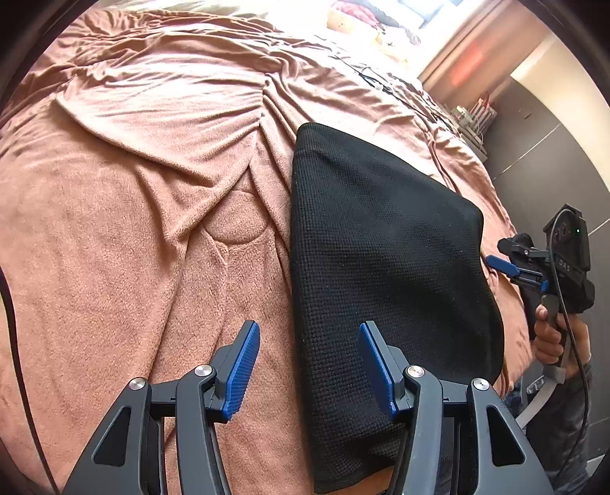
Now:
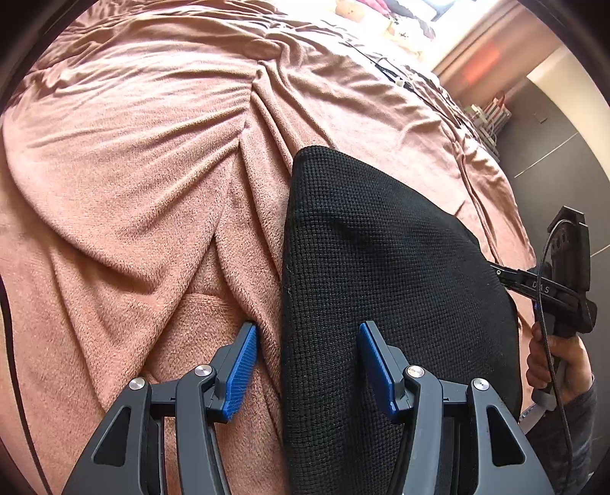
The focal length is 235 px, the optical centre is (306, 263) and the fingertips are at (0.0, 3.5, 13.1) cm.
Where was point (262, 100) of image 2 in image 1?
[272, 100]
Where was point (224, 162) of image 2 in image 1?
[251, 134]
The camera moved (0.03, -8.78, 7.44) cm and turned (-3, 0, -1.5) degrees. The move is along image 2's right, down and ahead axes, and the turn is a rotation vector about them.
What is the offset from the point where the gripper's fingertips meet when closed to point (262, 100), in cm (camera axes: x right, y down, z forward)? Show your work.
Same point in image 1: (272, 100)
Lens distortion: too large to triangulate
Estimated depth ~ 19.0 cm
Right of the camera ~ -4.3 cm
Down from the camera ~ -16.3 cm
Offset = (right, down, depth) - fingertips = (-4.3, -16.3, 19.0) - (0.0, 3.5, 13.1) = (-4.3, -19.8, 5.9) cm
Would closing now pinch that exact spot? no
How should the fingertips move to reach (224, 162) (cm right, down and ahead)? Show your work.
Same point in image 1: (251, 134)
Lens distortion: too large to triangulate
Estimated depth ~ 14.7 cm
Right of the camera ~ -5.7 cm
Down from the camera ~ -7.1 cm
Offset = (right, down, depth) - fingertips = (-5.7, -7.1, 14.7) - (0.0, 3.5, 13.1) = (-5.7, -10.6, 1.6) cm
Would closing now pinch that exact spot? no
